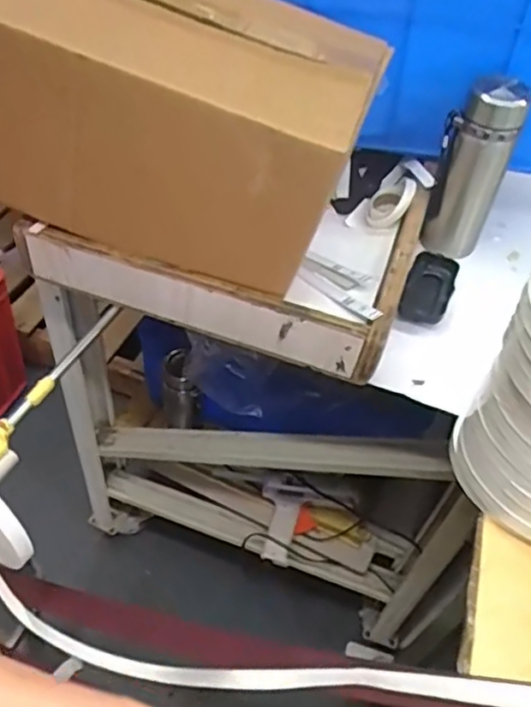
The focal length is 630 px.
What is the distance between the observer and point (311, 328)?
0.611 m

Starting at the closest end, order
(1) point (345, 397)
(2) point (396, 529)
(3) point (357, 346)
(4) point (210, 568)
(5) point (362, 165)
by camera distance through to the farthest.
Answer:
(3) point (357, 346), (5) point (362, 165), (1) point (345, 397), (2) point (396, 529), (4) point (210, 568)

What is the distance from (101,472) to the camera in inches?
46.80

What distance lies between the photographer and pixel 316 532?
3.571 ft

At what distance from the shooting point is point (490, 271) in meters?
0.804

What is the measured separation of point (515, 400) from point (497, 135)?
34.0 centimetres

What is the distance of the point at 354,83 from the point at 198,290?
0.254 metres

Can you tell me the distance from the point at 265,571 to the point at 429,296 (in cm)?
79.0

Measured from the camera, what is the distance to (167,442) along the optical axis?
1005mm

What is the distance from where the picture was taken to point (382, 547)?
1102 millimetres

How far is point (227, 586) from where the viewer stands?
1.327m

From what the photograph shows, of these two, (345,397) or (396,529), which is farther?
(396,529)

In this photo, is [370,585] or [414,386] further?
[370,585]

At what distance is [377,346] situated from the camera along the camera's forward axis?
60.2 cm

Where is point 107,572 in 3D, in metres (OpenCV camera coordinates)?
(-0.342, 0.474, 1.347)

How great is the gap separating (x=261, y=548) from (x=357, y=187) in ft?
1.975

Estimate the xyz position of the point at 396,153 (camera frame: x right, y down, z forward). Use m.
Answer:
(0.165, -0.253, 0.823)

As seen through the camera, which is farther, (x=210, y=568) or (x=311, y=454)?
(x=210, y=568)

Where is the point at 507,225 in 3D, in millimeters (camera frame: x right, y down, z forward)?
(316, -167, 858)

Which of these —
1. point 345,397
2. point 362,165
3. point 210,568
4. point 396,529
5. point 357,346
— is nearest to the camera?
point 357,346

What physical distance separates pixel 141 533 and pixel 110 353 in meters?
0.428

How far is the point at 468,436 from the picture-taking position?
0.578 meters

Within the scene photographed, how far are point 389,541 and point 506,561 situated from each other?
1.966ft
